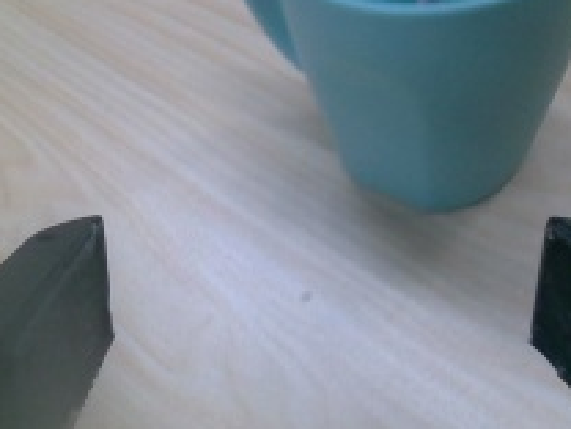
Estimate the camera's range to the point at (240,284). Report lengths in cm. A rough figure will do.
22 centimetres.

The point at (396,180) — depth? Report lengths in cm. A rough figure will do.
Approximately 20 centimetres.

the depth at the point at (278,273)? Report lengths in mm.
About 217 millimetres from the camera.

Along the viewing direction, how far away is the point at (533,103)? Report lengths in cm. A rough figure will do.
Somewhere near 17 centimetres.

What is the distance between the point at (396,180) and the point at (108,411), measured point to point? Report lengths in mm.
I'd say 126 millimetres.

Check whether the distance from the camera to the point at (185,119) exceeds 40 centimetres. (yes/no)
No.

